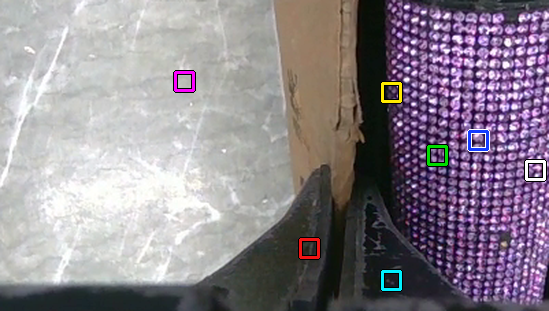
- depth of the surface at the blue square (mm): 117
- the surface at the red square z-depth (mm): 95
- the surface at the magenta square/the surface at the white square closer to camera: surface at the white square
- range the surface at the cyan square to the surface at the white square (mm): 58
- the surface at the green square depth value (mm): 122
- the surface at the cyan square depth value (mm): 80
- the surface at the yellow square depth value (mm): 128
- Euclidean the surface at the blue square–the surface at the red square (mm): 46
